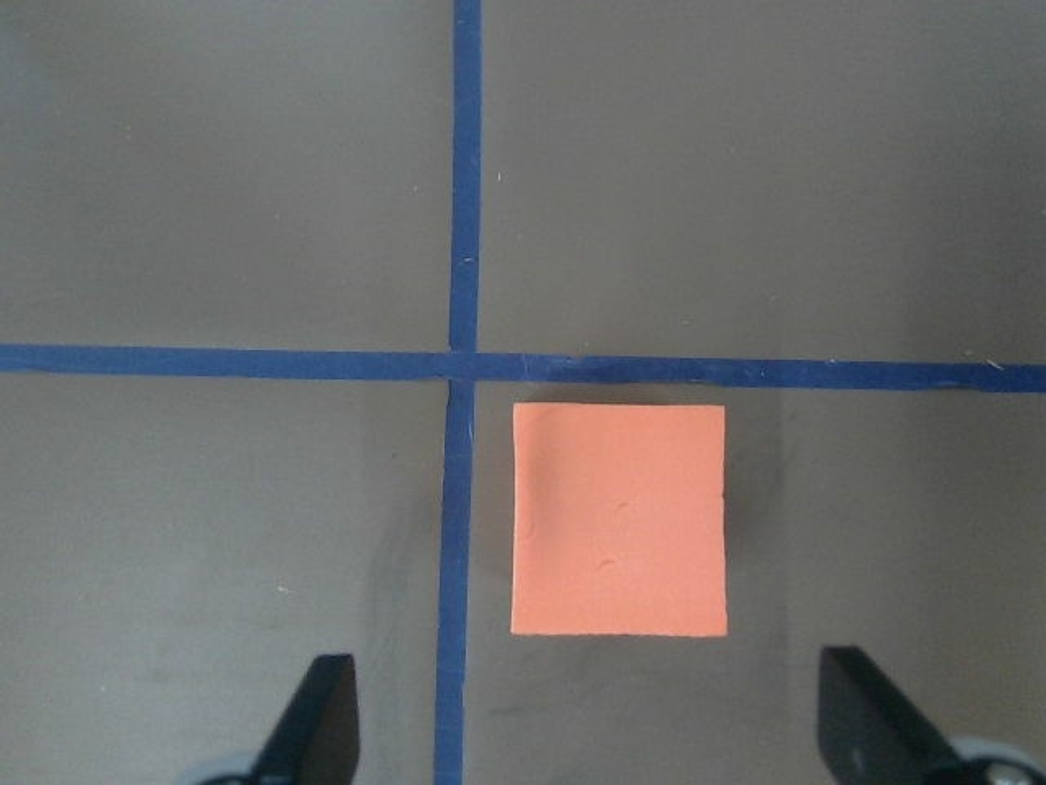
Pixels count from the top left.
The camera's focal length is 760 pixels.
Estimate the distance from the camera to the orange block at [618, 519].
a. 48 centimetres
b. 13 centimetres
c. 31 centimetres
d. 20 centimetres
d

Tell me the width of the orange block at [618, 519] in the real world.
a. 6 centimetres
b. 4 centimetres
c. 2 centimetres
d. 3 centimetres
a

